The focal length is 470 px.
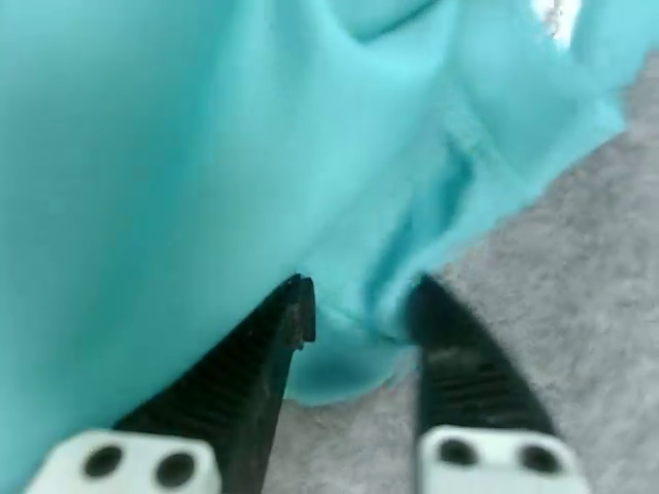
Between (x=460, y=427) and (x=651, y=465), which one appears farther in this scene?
(x=651, y=465)

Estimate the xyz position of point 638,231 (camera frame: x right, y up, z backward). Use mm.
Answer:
(76, 2, -114)

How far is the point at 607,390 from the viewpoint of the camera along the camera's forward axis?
0.450ft

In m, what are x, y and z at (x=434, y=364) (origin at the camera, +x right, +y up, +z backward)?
(0.023, -0.026, -0.097)

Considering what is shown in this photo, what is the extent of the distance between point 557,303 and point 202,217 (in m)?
0.095

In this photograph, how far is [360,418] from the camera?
0.146 m

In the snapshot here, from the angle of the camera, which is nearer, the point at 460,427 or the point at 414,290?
the point at 460,427

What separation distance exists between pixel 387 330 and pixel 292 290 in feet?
0.095

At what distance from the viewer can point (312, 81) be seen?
0.349ft

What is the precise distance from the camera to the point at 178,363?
10.3cm

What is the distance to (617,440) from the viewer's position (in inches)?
5.76

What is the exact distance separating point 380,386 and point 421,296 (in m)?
0.036

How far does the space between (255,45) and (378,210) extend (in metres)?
0.051

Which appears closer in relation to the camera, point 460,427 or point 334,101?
point 460,427

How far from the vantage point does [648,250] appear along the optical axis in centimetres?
11.6

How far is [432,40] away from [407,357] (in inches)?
3.32

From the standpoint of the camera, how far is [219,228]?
0.391ft

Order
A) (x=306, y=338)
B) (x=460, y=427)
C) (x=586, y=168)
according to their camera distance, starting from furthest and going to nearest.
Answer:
(x=306, y=338), (x=586, y=168), (x=460, y=427)

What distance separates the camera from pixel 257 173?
115mm

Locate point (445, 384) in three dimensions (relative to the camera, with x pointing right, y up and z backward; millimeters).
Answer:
(24, -28, -92)

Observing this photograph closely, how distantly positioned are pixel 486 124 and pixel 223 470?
0.312 feet

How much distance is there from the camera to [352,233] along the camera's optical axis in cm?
12.8

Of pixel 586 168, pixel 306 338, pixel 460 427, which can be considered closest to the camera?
pixel 460 427
